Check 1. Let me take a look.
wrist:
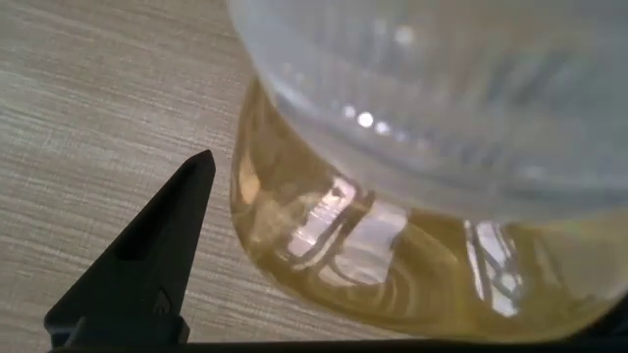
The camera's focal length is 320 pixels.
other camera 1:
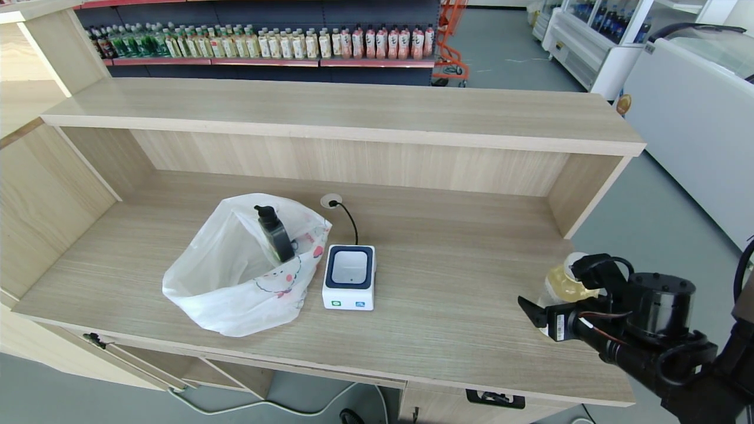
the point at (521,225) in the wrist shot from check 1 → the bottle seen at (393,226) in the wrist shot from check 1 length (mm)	70
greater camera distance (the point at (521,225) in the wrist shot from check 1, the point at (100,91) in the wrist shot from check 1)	point at (100,91) in the wrist shot from check 1
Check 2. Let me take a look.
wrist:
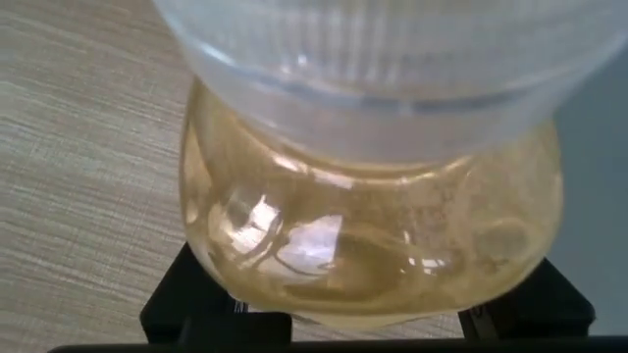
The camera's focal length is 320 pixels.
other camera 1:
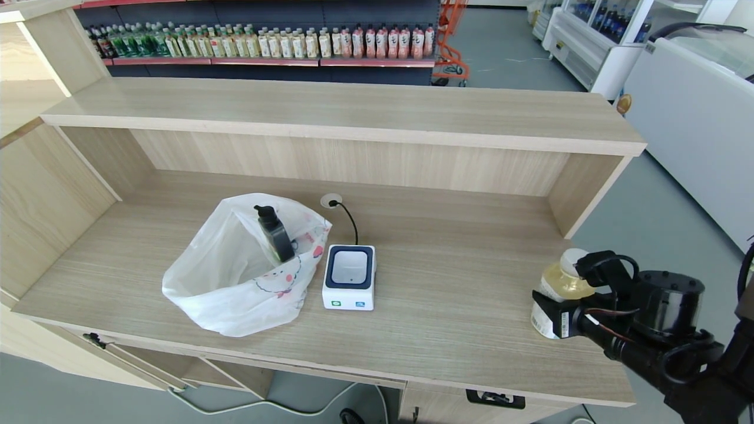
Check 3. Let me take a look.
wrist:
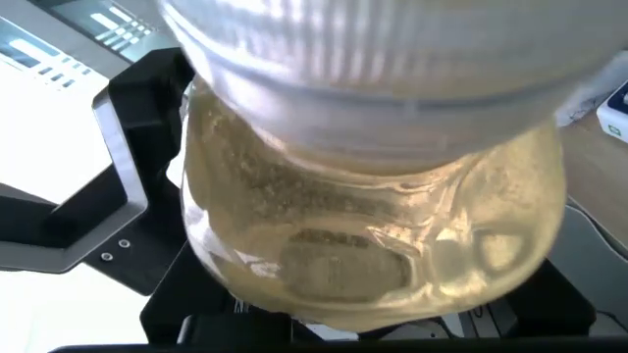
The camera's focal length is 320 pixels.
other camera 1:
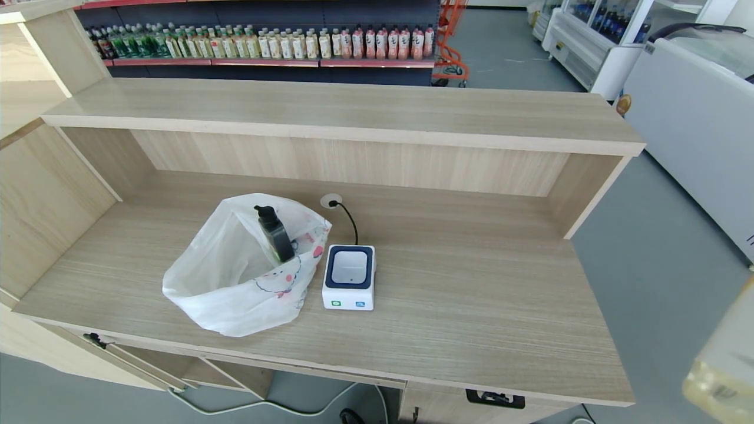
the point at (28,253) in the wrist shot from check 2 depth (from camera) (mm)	180
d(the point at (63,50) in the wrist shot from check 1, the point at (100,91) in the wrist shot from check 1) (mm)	41
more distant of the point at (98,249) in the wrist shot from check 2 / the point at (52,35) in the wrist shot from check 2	point at (52,35) in the wrist shot from check 2
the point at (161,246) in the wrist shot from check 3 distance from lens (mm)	270
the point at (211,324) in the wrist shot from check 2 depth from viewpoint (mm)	65
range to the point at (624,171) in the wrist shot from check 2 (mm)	202
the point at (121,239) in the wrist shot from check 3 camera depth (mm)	253
